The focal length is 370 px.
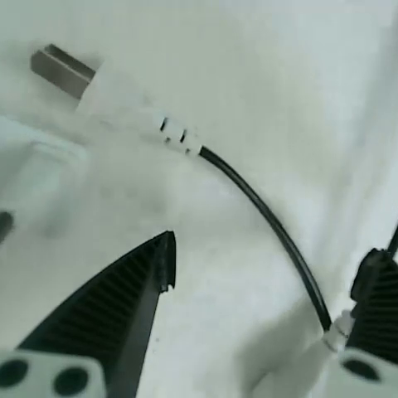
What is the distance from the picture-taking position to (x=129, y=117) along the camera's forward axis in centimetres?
13.6

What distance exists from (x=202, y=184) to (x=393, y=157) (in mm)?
77

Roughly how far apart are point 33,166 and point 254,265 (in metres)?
0.09

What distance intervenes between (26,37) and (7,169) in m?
0.04

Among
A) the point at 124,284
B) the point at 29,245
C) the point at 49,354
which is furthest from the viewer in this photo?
the point at 29,245

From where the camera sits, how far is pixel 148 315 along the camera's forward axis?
11.3cm

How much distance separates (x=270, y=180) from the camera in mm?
145

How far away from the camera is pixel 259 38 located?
13.2 centimetres

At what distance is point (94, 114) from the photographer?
0.14 meters

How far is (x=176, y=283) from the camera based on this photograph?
0.500 feet

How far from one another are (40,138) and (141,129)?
3.5 cm

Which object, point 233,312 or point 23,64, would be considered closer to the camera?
point 23,64

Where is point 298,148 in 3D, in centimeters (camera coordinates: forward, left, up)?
(14.3, -3.8, 2.0)

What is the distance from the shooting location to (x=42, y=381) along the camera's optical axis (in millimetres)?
73

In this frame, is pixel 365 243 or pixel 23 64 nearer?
pixel 23 64

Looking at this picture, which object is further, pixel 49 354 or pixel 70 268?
pixel 70 268

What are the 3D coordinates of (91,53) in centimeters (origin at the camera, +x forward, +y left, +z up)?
(12.8, 3.7, 5.0)

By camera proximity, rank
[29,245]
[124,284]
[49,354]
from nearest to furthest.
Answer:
[49,354] → [124,284] → [29,245]

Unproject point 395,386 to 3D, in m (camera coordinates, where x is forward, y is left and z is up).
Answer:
(0.071, -0.037, -0.036)

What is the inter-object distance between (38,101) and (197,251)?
0.264 ft

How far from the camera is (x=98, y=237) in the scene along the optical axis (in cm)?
14.3

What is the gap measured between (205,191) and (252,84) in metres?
0.04

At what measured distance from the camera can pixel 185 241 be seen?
0.490 ft
